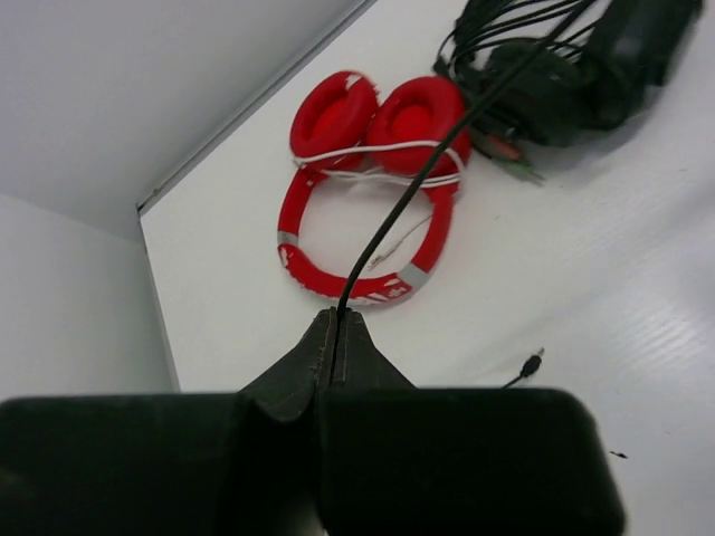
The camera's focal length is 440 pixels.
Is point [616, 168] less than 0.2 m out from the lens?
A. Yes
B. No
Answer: B.
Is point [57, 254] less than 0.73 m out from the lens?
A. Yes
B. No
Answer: A.
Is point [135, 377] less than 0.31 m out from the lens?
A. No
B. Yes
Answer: A.
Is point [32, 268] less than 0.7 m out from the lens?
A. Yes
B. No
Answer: A.
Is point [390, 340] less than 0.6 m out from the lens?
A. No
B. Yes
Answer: B.
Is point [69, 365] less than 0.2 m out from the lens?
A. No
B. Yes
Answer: A.
